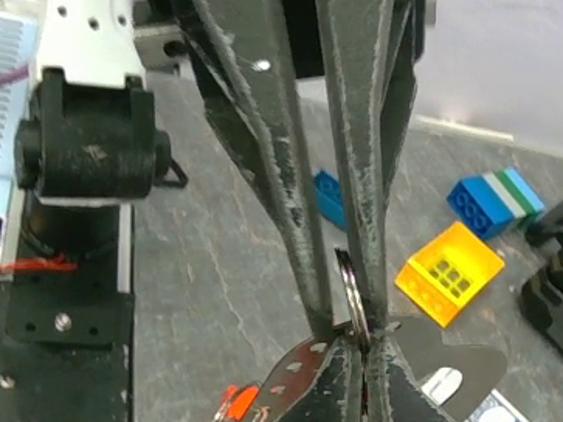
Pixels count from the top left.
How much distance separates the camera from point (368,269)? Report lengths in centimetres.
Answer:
13.0 centimetres
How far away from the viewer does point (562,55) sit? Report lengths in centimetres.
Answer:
83.7 centimetres
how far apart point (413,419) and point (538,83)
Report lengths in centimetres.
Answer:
86.4 centimetres
